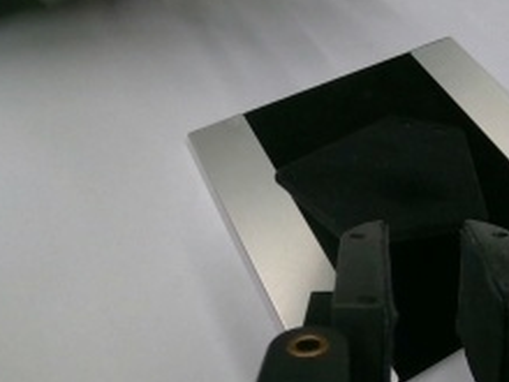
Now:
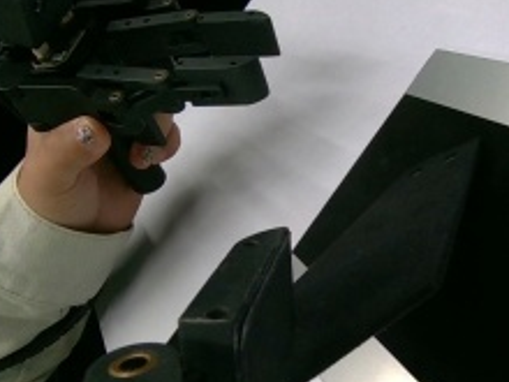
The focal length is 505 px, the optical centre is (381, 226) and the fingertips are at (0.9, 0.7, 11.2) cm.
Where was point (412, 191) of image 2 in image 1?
[411, 139]
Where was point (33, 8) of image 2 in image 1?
out of view
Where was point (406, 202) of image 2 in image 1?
[410, 146]
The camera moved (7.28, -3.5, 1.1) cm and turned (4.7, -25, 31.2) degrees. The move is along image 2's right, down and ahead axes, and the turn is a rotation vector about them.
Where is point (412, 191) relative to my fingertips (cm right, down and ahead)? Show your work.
Same point in image 1: (411, 139)
Lens distortion: small
Without the rotation = (411, 139) rotated by (-4.7, 25, -31.2) degrees = (593, 107)
Parallax in x = 593 − 412 = 181 px
Pixels from centre = 593 − 381 = 212 px
Depth = (focal length × move right − pixels from centre × move ahead) / parallax = (505 × 7.28 − 212 × 1.1) / 181 = (3676.4 − 233.2) / 181 = 3443.2 / 181 = 19.0 cm
Right of the camera = (x − centre x) × depth / focal length = (412 − 381) × 19.0 / 505 = 1.2 cm
Down from the camera = (y − centre y) × depth / focal length = (191 − 226) × 19.0 / 505 = -1.3 cm
From the fingertips = (right, down, depth) − fingertips = (1.2, -1.3, 19.0) − (0.9, 0.7, 11.2) = (0.3, -2.0, 7.8) cm
Would the fingertips close on that exact spot? no
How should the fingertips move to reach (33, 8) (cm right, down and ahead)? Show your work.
Same point in image 1: out of view, so can't triangulate
Depth ≈ 23.9 cm
Right of the camera ≈ -16.6 cm
Down from the camera ≈ -10.5 cm
From the fingertips = (right, down, depth) − fingertips = (-16.6, -10.5, 23.9) − (0.9, 0.7, 11.2) = (-17.5, -11.2, 12.7) cm
Would the fingertips close on that exact spot? no
